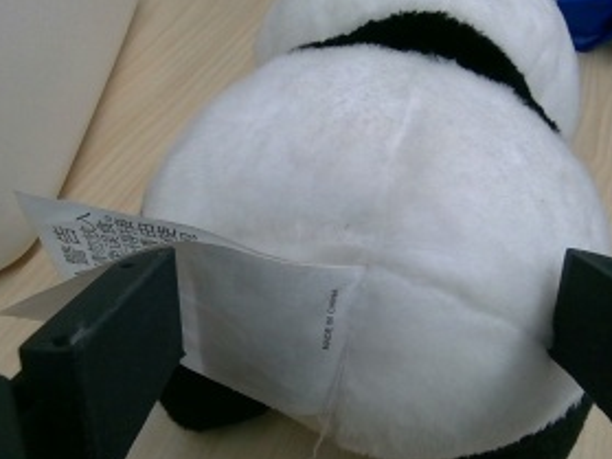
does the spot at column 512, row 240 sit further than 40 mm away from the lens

Yes

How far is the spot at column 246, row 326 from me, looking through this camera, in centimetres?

9.1 cm from the camera.

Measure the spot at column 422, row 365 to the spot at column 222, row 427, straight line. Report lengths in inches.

It's about 5.0 in.

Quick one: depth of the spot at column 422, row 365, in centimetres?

8.4 cm, roughly.

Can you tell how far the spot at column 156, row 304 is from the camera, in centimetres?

I'd estimate 8.0 cm.

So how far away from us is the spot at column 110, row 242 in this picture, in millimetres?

About 99 mm.

